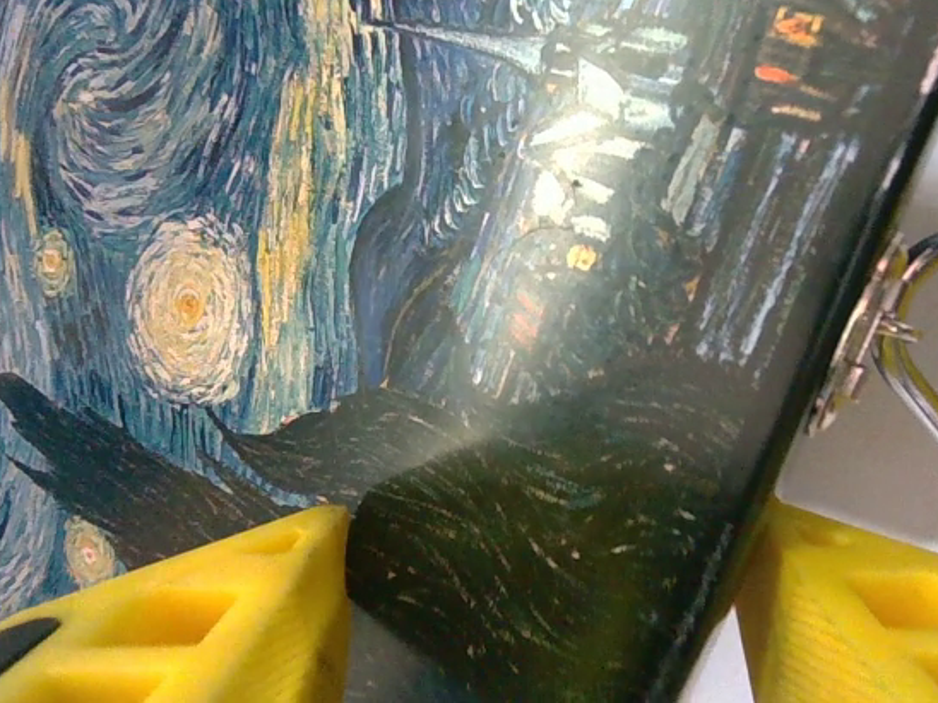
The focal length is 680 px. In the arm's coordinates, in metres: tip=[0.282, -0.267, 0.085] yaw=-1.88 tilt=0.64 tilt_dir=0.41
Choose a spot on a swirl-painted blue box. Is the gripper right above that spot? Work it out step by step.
Swirl-painted blue box: at (416, 224)
Spot straight below the gripper: (547, 541)
Offset right in the picture ≈ -0.010 m
Offset up in the picture ≈ 0.043 m
Picture right, in the arm's axes = (cos(yaw), sin(yaw)) = (cos(-1.88), sin(-1.88)) = (-0.304, -0.953)
Picture up, in the arm's axes = (-sin(yaw), cos(yaw)) = (0.953, -0.304)
Move = offset right × picture right + offset up × picture up = -0.010 × (-0.304, -0.953) + 0.043 × (0.953, -0.304) = (0.044, -0.004) m
Target = tip + move = (0.282, -0.267) + (0.044, -0.004) = (0.326, -0.271) m
Distance to move = √(0.044² + (-0.004)²) = 0.044 m
Lined up (within 0.02 m)? 0.044 ≥ 0.02, so no
